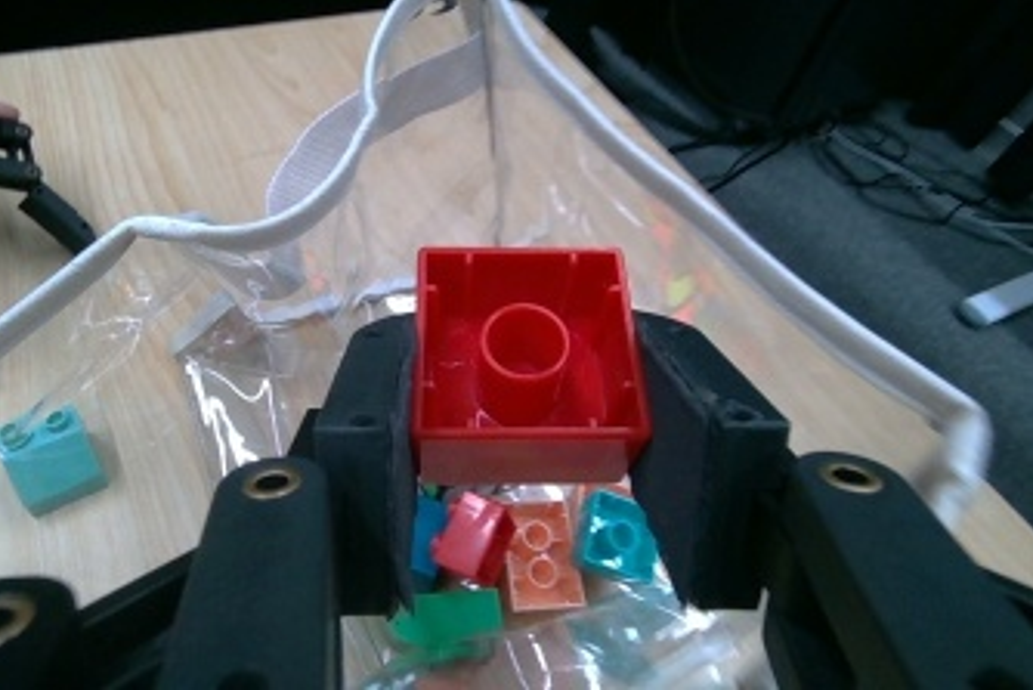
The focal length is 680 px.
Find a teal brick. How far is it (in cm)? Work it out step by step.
Position in the image: (44, 459)
Endpoints: (28, 414), (71, 500)
Apparent span = √((71 - 28)² + (500 - 414)²) = 96 px
Actual span ≈ 4.1 cm
Distance = focal length × actual span / apparent span = 680 × 4.1 / 96 = 29.0 cm
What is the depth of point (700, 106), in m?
1.58
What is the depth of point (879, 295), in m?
1.38
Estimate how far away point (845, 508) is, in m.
0.06
